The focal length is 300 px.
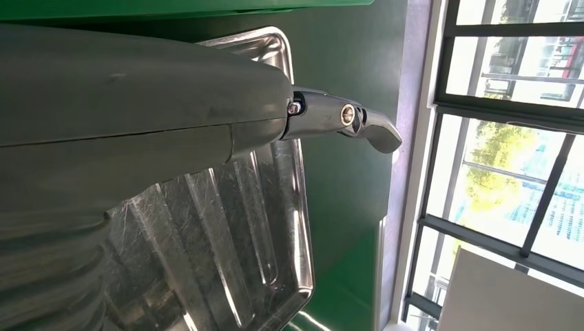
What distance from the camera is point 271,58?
25.1cm
